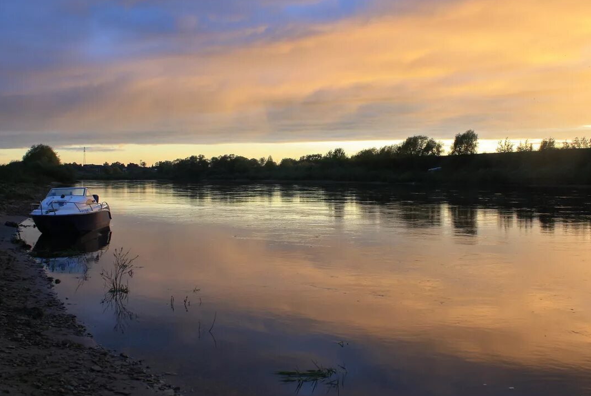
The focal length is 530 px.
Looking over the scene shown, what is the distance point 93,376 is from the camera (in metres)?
7.03

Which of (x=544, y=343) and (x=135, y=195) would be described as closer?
(x=544, y=343)

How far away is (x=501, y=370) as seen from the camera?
7780 millimetres

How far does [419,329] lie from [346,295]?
2.87 metres

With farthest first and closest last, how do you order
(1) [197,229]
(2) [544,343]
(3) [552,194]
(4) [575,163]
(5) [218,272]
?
(4) [575,163] → (3) [552,194] → (1) [197,229] → (5) [218,272] → (2) [544,343]

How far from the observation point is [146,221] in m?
31.2

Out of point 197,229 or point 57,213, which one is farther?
point 197,229

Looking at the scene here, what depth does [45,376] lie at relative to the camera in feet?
22.1

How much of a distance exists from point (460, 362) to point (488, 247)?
40.1ft

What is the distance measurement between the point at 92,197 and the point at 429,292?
17466 millimetres

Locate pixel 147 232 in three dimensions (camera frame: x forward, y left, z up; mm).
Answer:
(25515, 6914, -1624)

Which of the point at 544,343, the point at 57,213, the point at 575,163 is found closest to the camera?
the point at 544,343

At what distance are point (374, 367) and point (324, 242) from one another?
12913 millimetres

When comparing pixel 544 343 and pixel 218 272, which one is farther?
pixel 218 272

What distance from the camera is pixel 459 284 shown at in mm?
13376

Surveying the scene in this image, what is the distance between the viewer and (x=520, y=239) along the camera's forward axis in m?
21.6

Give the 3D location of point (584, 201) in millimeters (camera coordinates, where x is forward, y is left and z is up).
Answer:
(42749, -23794, -341)

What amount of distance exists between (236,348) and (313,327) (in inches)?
66.5

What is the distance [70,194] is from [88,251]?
468cm

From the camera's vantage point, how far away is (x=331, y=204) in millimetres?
42784

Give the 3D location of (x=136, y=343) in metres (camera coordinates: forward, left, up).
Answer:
(9.01, 2.59, -2.37)

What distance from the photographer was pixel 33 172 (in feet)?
268

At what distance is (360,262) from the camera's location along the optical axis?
652 inches
